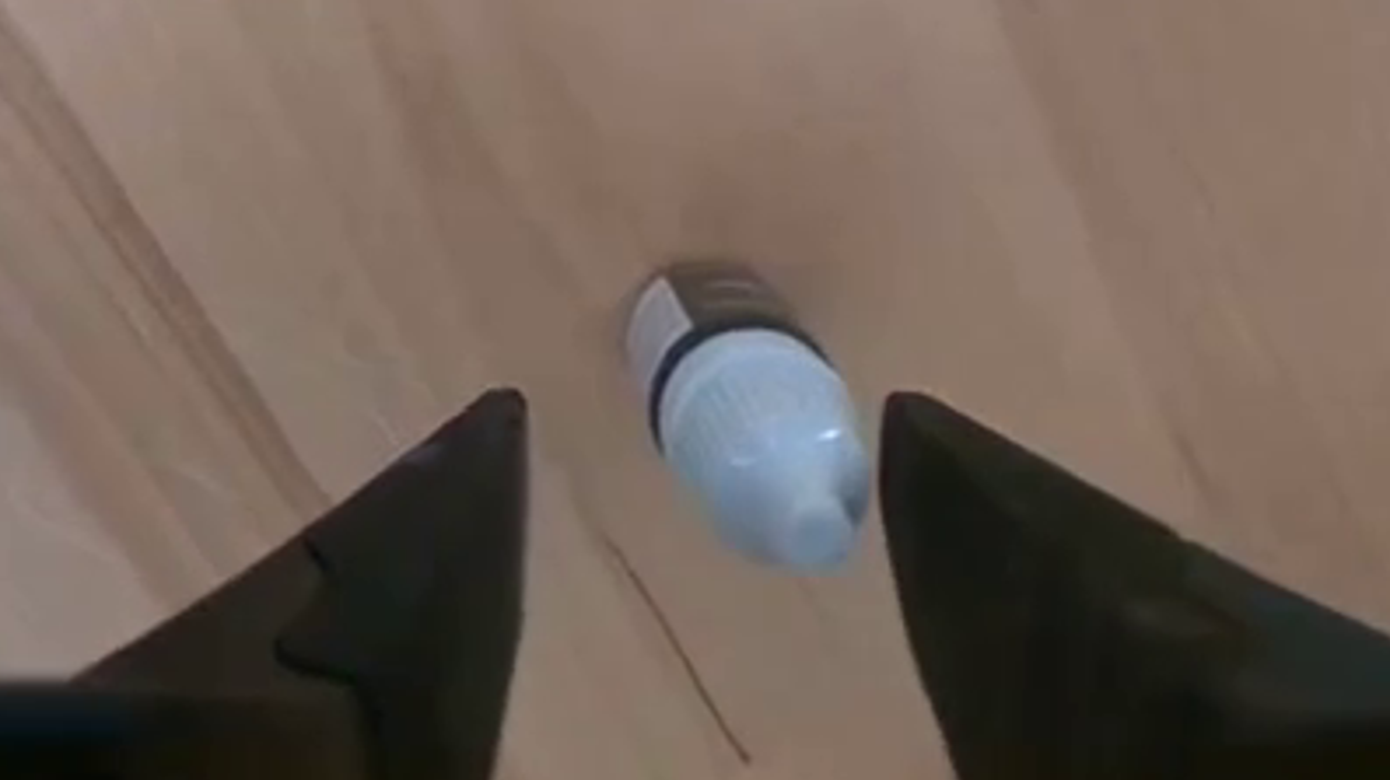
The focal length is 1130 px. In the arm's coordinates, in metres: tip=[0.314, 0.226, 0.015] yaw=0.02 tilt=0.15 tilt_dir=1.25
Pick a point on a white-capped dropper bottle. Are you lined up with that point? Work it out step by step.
White-capped dropper bottle: pixel (751, 410)
Where the gripper would land: (735, 449)
Error right in the picture ≈ -0.002 m
Error up in the picture ≈ 0.010 m
Picture right, in the arm's axes = (cos(yaw), sin(yaw)) = (cos(0.02), sin(0.02)) = (1.000, 0.020)
Picture up, in the arm's axes = (-sin(yaw), cos(yaw)) = (-0.020, 1.000)
Move = error right * picture right + error up * picture up = -0.002 * (1.000, 0.020) + 0.010 * (-0.020, 1.000) = (-0.002, 0.010) m
Target = tip + move = (0.314, 0.226) + (-0.002, 0.010) = (0.312, 0.236) m
Length of the move = sqrt((-0.002)^2 + 0.010^2) = 0.010 m
Lined up (within 0.02 m)? 0.010 < 0.02, so yes
